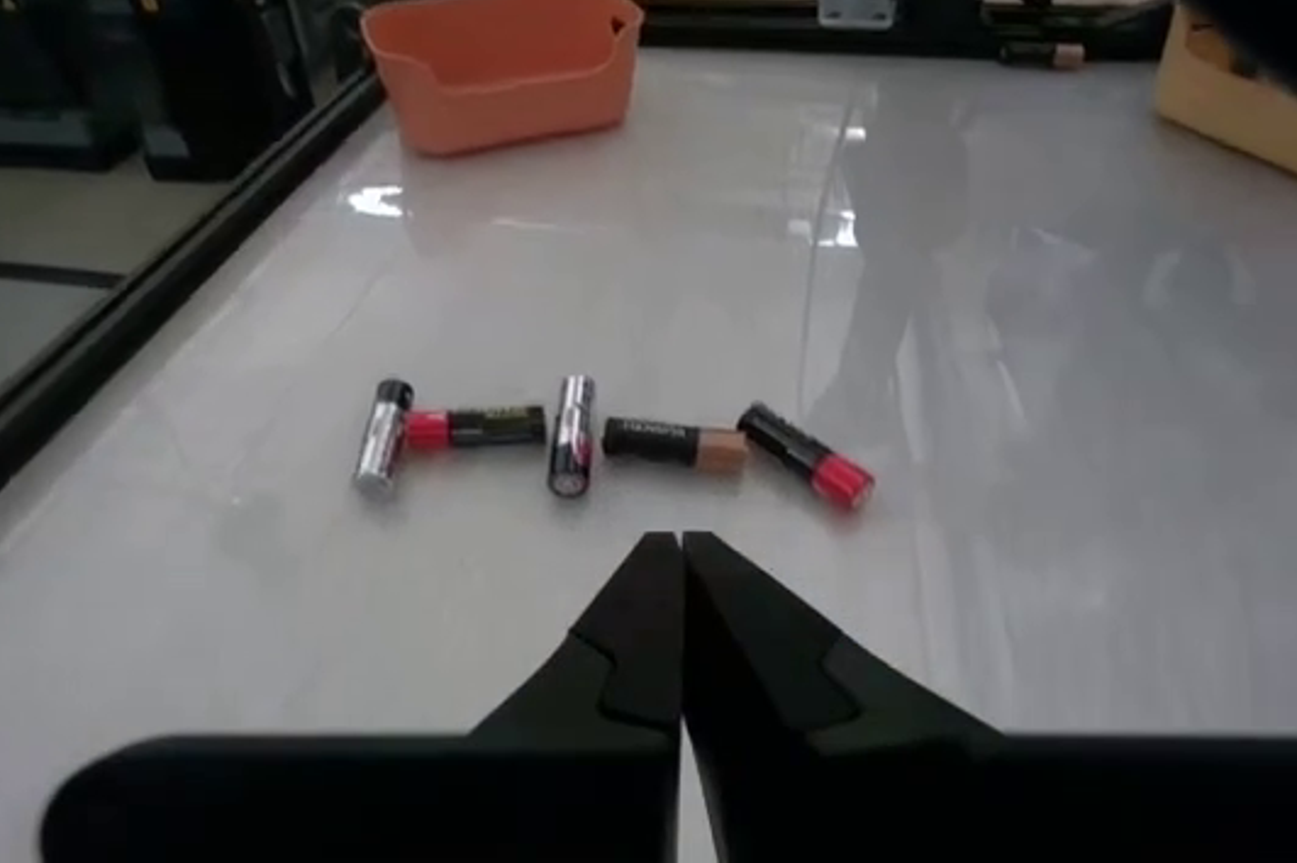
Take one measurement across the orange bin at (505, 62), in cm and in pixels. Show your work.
True span ≈ 14.1 cm
Edges: (383, 82), (635, 51)
Apparent span = √((635 − 383)² + (82 − 51)²) = 254 px
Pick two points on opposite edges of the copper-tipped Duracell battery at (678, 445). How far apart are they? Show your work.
True span ≈ 4.9 cm
Edges: (602, 437), (748, 454)
Apparent span = √((748 − 602)² + (454 − 437)²) = 147 px
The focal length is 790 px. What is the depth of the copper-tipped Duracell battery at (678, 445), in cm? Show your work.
Distance = focal length × true span / apparent span = 790 × 4.9 / 147 = 26.3 cm
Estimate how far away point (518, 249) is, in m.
0.380
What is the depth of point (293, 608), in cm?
23.7
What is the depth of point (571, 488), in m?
0.259
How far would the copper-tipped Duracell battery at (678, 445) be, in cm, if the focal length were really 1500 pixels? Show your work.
Distance = focal length × true span / apparent span = 1500 × 4.9 / 147 = 50.0 cm
